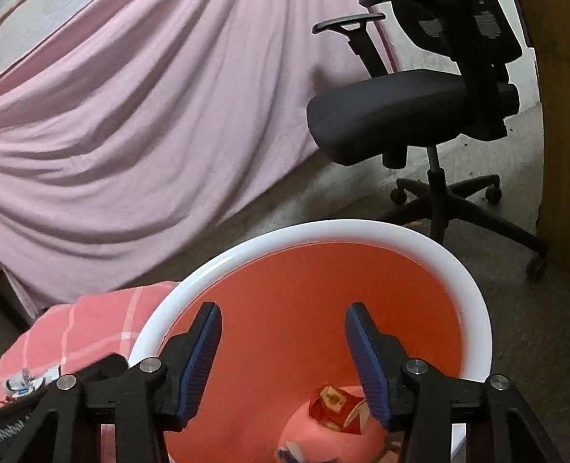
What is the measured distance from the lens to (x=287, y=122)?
939 mm

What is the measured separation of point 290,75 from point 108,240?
2.755 feet

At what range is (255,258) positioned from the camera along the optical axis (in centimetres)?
31.0

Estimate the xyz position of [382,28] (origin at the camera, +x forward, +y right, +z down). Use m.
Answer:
(0.839, 0.354, -0.728)

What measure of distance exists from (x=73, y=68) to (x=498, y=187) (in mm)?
1488

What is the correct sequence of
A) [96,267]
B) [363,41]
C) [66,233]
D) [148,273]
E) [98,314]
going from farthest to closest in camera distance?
[148,273]
[96,267]
[66,233]
[363,41]
[98,314]

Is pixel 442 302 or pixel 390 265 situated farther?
pixel 390 265

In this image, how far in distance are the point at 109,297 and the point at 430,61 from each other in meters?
1.311

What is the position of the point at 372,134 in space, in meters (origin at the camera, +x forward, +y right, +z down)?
(0.435, 0.138, -0.152)

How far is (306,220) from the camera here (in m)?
1.196

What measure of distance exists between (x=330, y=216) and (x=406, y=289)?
0.978 metres

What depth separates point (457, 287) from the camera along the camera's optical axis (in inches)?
7.07

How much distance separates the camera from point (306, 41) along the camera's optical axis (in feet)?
2.730

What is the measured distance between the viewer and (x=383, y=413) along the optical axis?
2.57 inches

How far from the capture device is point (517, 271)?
0.631 meters

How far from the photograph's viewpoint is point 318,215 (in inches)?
47.26

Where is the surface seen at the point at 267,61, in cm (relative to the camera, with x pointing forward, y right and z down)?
(83.5, -5.3, -54.3)

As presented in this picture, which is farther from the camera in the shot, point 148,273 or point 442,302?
point 148,273

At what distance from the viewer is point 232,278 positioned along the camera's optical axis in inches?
11.87

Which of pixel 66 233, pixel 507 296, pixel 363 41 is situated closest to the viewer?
pixel 507 296

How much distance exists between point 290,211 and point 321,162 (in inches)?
8.93

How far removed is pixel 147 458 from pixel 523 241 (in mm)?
835
